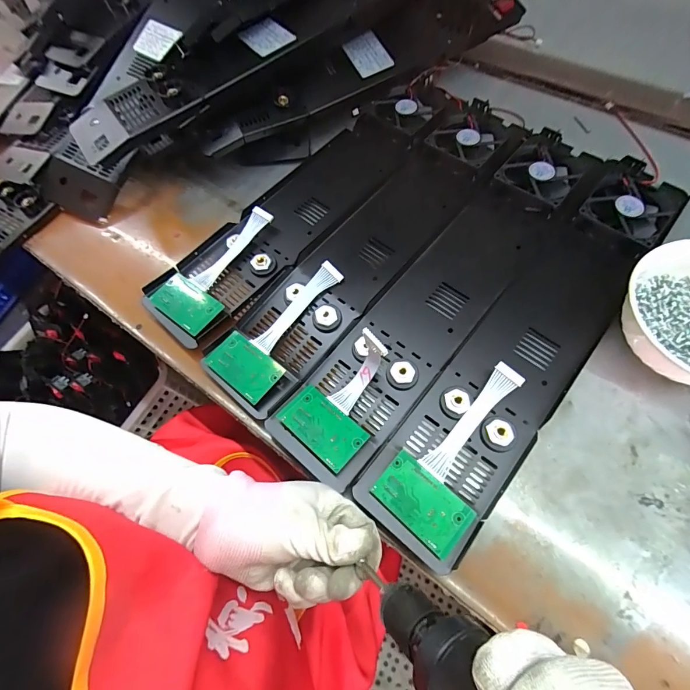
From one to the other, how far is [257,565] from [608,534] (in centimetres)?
27.9

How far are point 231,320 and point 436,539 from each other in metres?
0.285

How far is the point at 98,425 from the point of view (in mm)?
312

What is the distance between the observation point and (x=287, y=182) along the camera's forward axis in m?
0.470

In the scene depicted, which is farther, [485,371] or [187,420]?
[187,420]

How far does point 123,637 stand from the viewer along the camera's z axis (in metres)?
0.190

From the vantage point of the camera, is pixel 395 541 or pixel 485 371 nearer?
pixel 395 541

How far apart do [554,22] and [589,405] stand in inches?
23.14

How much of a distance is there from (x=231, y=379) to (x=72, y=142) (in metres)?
0.420

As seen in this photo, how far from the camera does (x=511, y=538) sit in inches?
11.74

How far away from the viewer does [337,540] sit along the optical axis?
0.249 metres

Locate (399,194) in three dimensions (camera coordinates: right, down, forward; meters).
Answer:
(0.066, -0.182, 0.438)

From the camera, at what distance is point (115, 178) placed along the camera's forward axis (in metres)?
0.493

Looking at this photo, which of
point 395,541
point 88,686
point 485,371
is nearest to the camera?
point 88,686

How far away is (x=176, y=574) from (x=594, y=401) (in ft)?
1.215

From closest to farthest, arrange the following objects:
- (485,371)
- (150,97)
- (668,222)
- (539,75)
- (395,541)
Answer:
(395,541), (485,371), (668,222), (150,97), (539,75)

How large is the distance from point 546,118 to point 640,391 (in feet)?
1.256

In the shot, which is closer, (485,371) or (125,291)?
(485,371)

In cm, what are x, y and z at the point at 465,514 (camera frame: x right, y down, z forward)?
(9.5, 13.4, 28.6)

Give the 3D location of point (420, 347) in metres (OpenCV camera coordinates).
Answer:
(0.076, 0.002, 0.362)

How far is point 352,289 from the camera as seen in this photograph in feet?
1.291

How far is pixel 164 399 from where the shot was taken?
90.8 cm

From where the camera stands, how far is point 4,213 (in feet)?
1.601
